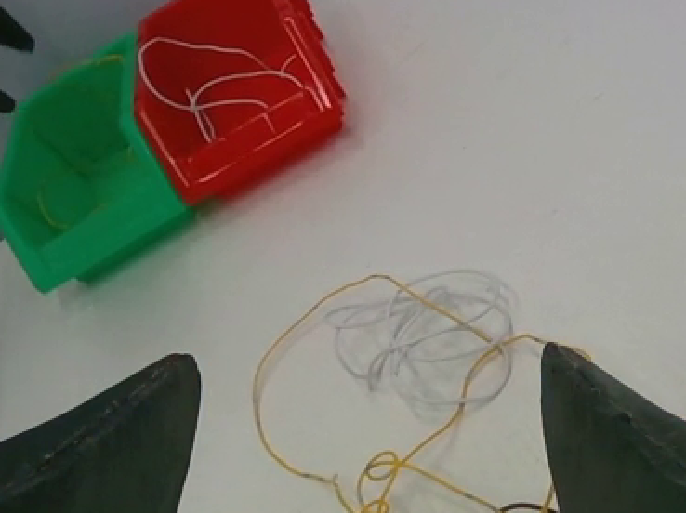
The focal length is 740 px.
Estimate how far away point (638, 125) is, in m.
0.366
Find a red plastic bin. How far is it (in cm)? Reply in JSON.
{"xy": [238, 93], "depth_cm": 54.9}
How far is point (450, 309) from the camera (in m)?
0.351
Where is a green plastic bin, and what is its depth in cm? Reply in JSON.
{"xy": [82, 192], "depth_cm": 57.8}
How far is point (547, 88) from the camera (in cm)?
41.4
